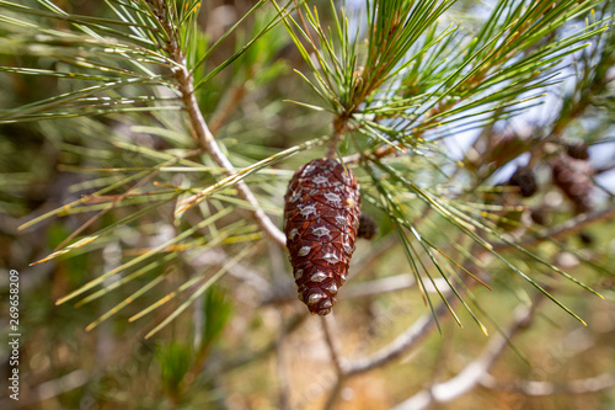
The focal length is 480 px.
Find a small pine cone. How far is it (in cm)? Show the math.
Position in the image: (321, 230)
Edges: (317, 313), (324, 158)
Size in pixels = sqrt((324 - 317)**2 + (313 - 158)**2) = 155 px
Actual size ~ 7.8 cm
Distance from the camera = focal length * actual size / size in pixels = 480 * 7.8 / 155 = 24.2 cm
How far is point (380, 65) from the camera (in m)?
0.255
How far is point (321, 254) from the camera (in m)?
0.235
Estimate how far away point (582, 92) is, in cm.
34.5
